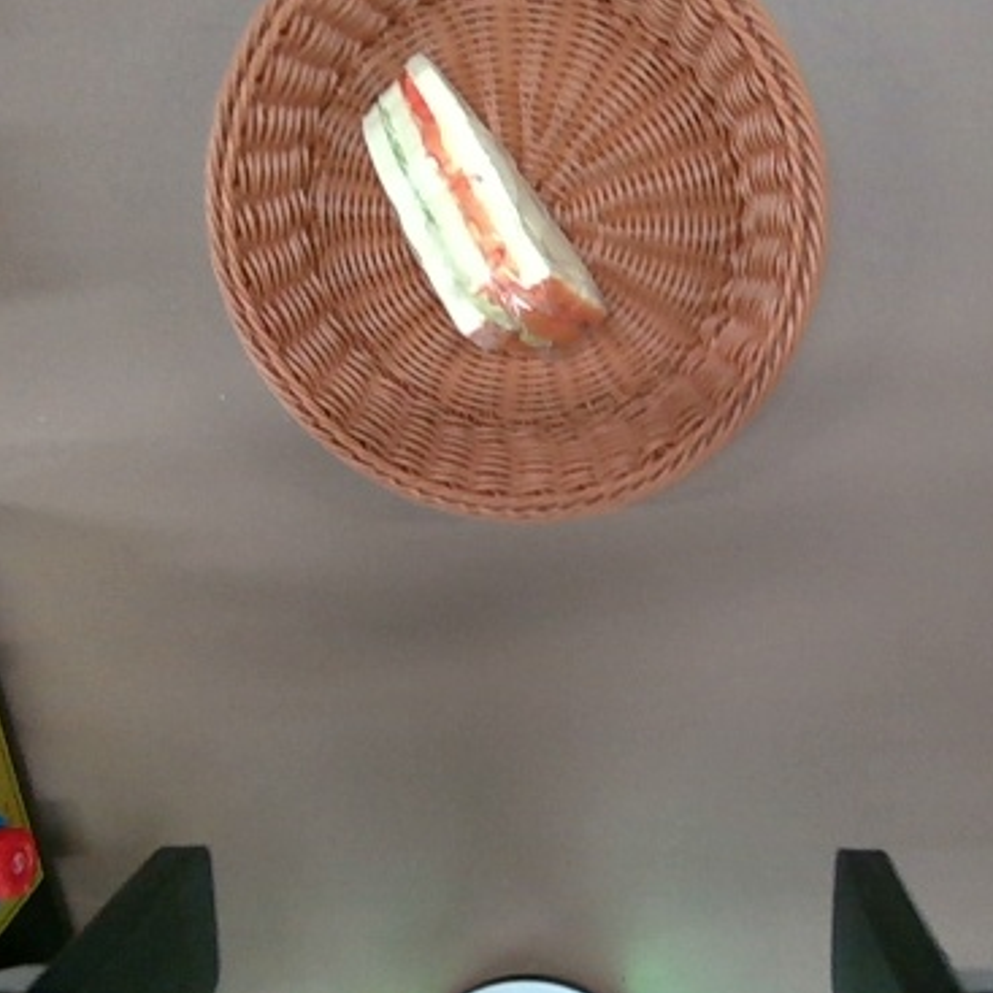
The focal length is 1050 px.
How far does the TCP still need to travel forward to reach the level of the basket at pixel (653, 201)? about 39.5 cm
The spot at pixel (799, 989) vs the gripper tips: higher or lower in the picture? lower
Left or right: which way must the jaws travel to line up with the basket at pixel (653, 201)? right
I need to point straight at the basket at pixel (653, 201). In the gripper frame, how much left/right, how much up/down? 3.6 cm to the right, 15.4 cm up
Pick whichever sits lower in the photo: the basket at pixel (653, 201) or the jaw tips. the jaw tips
